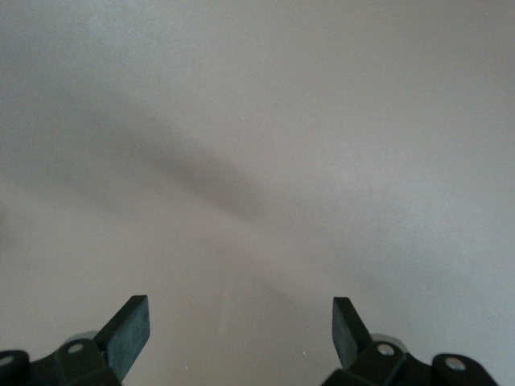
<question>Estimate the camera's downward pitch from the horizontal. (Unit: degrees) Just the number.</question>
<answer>77</answer>
